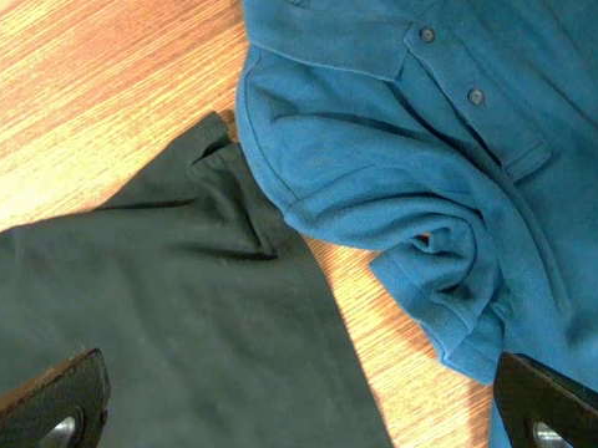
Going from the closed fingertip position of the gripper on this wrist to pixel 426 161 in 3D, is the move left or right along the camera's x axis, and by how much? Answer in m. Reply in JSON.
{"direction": "right", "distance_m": 0.080}

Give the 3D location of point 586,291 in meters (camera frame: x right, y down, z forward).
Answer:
(0.202, 0.048, 0.277)

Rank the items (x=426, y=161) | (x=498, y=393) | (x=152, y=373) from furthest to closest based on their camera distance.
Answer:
(x=152, y=373)
(x=426, y=161)
(x=498, y=393)

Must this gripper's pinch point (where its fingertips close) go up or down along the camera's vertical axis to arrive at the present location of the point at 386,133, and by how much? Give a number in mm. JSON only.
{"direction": "up", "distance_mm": 96}

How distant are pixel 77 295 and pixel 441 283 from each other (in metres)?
0.27

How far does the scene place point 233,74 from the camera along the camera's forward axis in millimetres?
322

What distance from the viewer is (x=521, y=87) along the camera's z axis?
0.966 ft

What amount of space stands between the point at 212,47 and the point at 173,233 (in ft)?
0.50

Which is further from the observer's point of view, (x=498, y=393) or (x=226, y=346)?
(x=226, y=346)

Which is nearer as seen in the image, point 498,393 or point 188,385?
point 498,393

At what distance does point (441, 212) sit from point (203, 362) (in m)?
0.20

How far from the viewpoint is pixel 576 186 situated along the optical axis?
284 millimetres

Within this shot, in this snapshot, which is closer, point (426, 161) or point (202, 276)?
point (426, 161)

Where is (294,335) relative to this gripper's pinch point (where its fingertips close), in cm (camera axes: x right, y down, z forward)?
(-0.5, 4.7, 20.2)

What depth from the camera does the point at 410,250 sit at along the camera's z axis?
281mm

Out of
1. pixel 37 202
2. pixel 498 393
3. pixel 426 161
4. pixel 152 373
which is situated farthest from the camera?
pixel 37 202

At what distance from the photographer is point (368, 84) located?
0.30 metres

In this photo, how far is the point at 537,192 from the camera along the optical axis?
11.28 inches

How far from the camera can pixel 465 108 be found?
295 millimetres

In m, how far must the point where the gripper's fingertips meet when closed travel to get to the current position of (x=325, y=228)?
0.20

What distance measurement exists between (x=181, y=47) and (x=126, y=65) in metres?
0.05

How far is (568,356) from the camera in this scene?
245 millimetres

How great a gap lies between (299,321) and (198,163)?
14.4 centimetres

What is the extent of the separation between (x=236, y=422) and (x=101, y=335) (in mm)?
121

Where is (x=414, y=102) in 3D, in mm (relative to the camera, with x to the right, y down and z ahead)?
(87, -91, 301)

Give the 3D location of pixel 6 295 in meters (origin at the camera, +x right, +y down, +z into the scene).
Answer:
(-0.229, 0.056, 0.321)

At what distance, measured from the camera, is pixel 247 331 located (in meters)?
0.30
